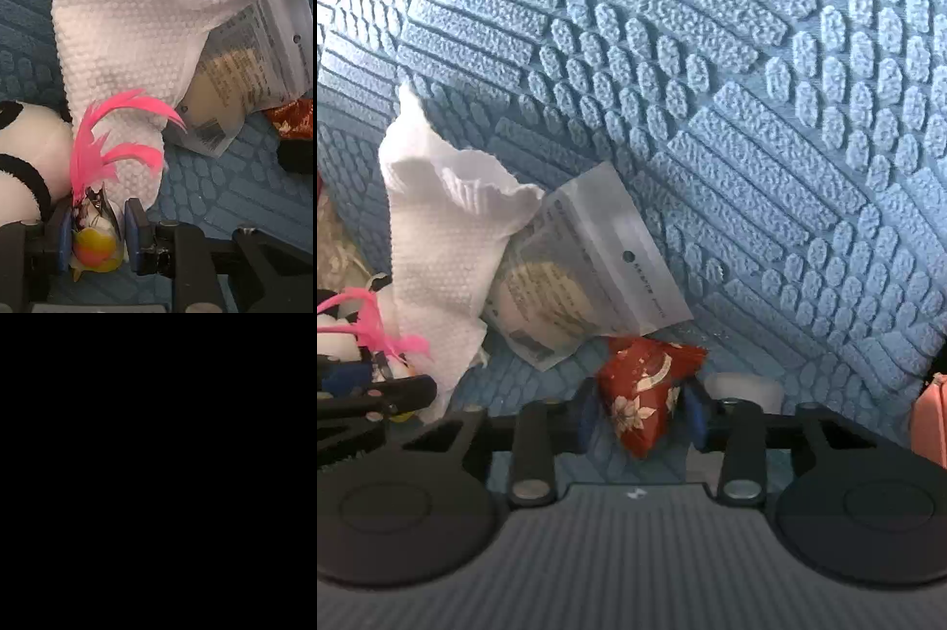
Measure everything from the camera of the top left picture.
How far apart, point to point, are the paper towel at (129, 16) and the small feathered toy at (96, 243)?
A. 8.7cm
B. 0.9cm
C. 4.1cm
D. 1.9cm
A. 8.7cm
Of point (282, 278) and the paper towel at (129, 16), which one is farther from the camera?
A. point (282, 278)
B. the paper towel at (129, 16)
B. the paper towel at (129, 16)
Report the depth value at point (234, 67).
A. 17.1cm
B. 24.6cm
A. 17.1cm
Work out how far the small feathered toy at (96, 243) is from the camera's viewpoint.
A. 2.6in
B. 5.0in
B. 5.0in
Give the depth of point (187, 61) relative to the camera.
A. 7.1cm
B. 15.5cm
B. 15.5cm
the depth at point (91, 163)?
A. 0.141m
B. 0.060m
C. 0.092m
A. 0.141m
